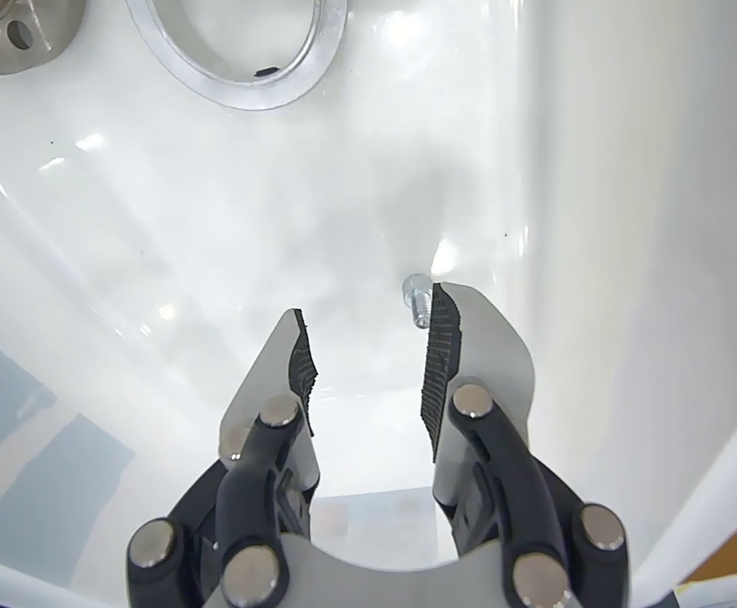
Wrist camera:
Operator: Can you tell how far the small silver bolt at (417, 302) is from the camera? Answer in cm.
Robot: approximately 14.4 centimetres
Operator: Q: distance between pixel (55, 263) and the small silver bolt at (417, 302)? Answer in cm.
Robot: approximately 13.9 centimetres
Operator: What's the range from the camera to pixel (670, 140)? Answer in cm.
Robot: approximately 10.8 centimetres
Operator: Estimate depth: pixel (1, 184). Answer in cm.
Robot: approximately 13.4 centimetres
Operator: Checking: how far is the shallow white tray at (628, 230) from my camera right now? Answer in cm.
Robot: approximately 12.9 centimetres
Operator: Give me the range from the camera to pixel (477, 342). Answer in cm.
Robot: approximately 9.5 centimetres
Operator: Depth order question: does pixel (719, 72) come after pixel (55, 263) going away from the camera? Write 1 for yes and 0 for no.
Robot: 0
